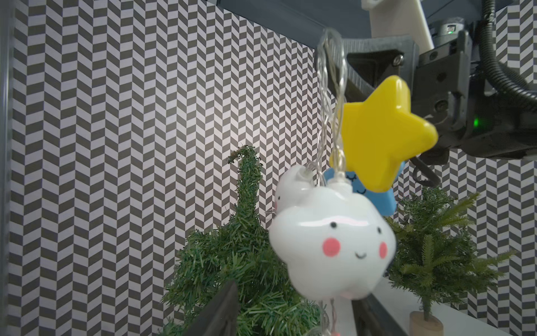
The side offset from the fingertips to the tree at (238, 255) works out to 4.6cm to the left.
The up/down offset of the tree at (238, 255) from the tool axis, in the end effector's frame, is 10.5cm down.
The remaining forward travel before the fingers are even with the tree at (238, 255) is 10.3cm.
